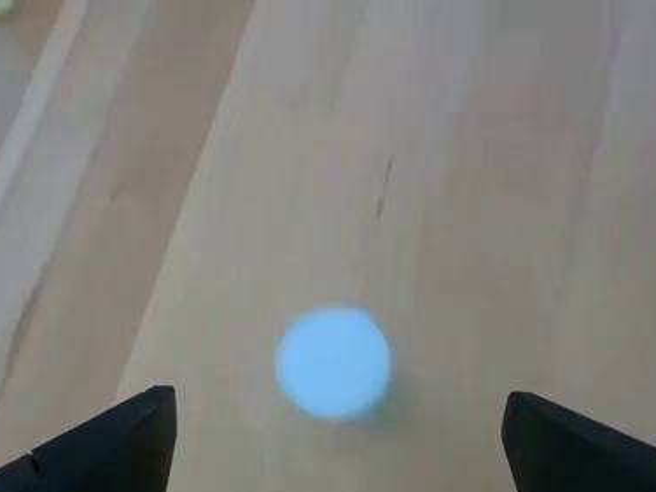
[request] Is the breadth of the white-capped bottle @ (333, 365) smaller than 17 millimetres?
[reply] no
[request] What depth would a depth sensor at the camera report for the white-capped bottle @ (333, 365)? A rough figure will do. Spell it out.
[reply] one hundred thirty-two millimetres
